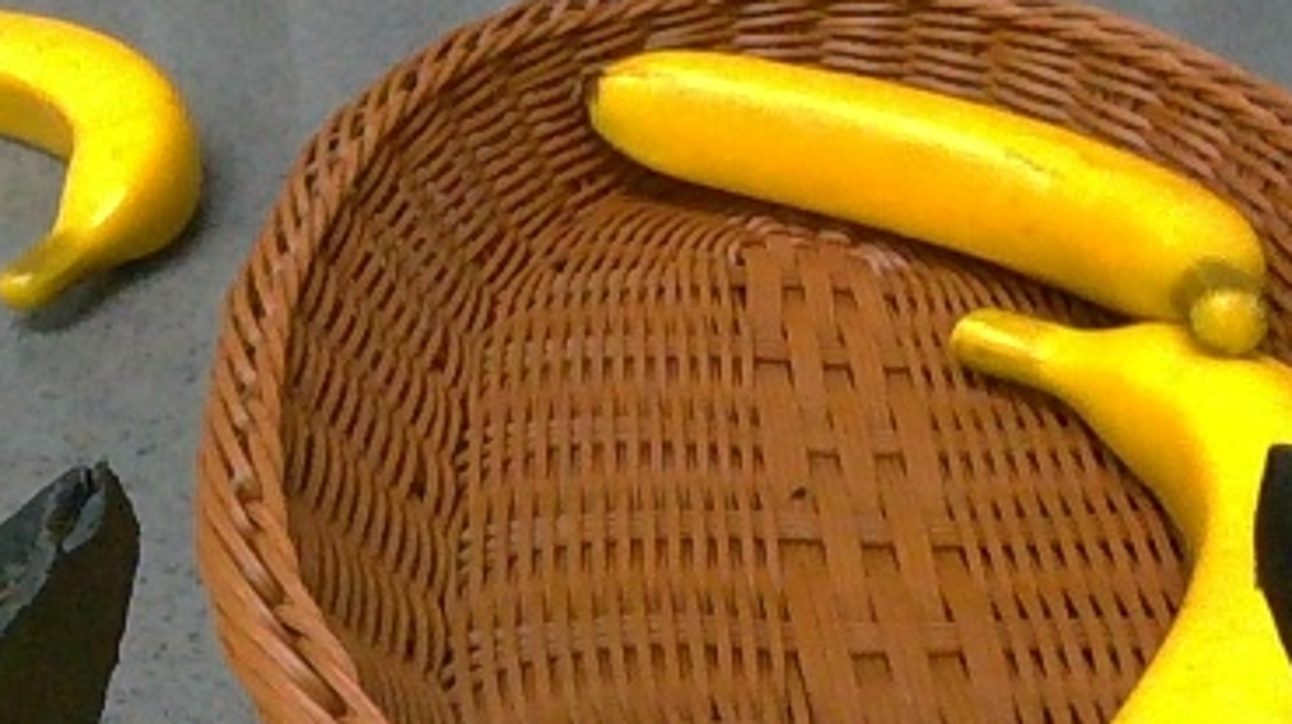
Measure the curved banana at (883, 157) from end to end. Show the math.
Real size ≈ 17.7 cm
Edges: (607, 69), (1261, 278)
Size in the image = √((1261 - 607)² + (278 - 69)²) = 687 px
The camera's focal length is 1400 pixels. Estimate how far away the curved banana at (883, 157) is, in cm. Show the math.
Depth = focal length · real size / size in the image = 1400 · 17.7 / 687 = 36.1 cm
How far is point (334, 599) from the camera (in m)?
0.237
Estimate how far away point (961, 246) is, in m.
0.368
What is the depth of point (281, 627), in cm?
20.1
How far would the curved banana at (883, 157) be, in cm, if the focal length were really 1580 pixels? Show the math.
Depth = focal length · real size / size in the image = 1580 · 17.7 / 687 = 40.7 cm
